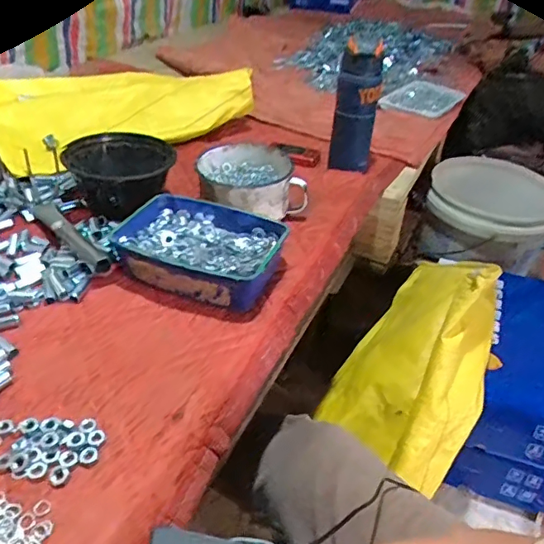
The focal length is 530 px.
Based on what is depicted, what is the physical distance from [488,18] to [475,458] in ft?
5.434

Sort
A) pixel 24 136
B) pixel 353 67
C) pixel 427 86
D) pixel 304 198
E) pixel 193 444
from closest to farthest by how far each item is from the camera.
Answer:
pixel 193 444, pixel 304 198, pixel 353 67, pixel 24 136, pixel 427 86

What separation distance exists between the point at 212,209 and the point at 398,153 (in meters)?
0.553

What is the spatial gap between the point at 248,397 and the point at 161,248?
238mm

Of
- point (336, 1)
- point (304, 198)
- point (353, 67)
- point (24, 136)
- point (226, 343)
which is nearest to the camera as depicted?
point (226, 343)

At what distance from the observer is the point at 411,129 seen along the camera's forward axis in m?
1.096

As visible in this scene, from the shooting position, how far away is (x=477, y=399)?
2.786ft

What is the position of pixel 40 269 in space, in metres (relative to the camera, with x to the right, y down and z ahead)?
(-0.302, -0.003, 0.687)

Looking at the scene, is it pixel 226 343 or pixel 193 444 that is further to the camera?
pixel 226 343

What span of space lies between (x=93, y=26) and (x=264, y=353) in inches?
47.96

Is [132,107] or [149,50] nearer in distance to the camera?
[132,107]

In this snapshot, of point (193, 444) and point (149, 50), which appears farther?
point (149, 50)

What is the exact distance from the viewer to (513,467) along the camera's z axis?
36.78 inches

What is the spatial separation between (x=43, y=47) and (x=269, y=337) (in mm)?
1095

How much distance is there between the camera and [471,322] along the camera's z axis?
2.707 ft

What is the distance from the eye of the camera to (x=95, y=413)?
530 millimetres

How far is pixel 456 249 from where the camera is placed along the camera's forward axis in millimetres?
1265

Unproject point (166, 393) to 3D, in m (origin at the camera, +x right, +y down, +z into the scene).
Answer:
(-0.112, 0.128, 0.558)

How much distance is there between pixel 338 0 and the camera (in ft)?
6.897

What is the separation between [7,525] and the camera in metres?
0.434

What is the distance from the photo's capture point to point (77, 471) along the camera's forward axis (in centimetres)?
47.7

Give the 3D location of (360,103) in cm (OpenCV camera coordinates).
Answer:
(15.1, -28.6, 89.8)

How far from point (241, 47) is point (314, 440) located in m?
1.302
